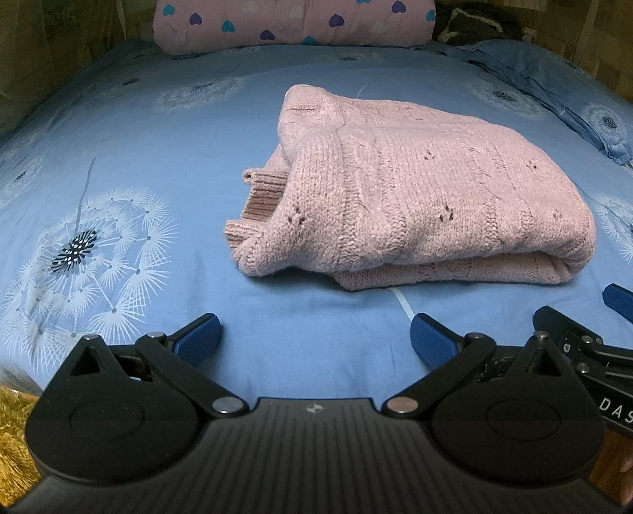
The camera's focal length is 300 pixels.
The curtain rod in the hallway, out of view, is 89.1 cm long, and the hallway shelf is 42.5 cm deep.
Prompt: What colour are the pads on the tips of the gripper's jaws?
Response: The pads on the gripper's tips are blue.

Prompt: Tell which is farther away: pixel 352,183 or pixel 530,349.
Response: Pixel 352,183, by depth.

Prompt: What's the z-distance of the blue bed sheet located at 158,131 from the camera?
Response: 13.8 in.

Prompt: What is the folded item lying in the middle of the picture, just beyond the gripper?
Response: A knitted sweater

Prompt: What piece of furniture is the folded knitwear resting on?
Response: A bed

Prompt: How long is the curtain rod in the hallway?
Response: The curtain rod in the hallway is 89.1 cm long.

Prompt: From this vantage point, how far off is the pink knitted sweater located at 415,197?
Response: Somewhere near 5.4 in.

